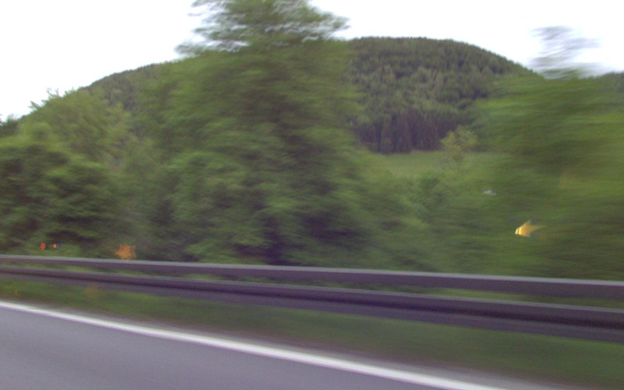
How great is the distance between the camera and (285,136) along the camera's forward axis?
29.0 meters

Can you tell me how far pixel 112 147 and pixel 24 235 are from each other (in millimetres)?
37231

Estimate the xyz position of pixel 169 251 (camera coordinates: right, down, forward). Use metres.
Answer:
(-7.21, 2.79, 27.01)

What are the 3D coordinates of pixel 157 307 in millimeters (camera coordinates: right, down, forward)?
(-2764, 1949, 9500)

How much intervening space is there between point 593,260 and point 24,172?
23.3 m

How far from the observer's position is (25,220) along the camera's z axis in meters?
23.2

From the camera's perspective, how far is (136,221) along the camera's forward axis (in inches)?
1147

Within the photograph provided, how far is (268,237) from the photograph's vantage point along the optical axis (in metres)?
27.2

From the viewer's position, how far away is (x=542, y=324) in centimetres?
571

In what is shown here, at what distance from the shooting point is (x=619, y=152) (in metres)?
14.0

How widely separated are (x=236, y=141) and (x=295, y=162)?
4918 mm

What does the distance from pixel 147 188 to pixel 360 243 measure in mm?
11502

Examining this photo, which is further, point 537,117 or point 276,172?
point 276,172

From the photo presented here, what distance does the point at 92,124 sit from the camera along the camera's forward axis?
6205cm

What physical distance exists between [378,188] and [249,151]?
34.9 ft

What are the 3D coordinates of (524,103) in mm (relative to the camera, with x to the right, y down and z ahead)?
(5084, -2118, 13761)

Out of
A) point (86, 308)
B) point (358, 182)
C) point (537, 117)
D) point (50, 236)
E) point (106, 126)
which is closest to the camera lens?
point (86, 308)

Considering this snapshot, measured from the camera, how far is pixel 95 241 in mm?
23292

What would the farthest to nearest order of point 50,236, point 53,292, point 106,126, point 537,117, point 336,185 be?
point 106,126, point 336,185, point 50,236, point 537,117, point 53,292

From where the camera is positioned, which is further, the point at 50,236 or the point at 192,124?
the point at 192,124

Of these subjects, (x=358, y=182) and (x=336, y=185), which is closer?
(x=336, y=185)

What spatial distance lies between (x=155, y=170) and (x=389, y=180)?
14121mm

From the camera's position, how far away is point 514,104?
13698 millimetres
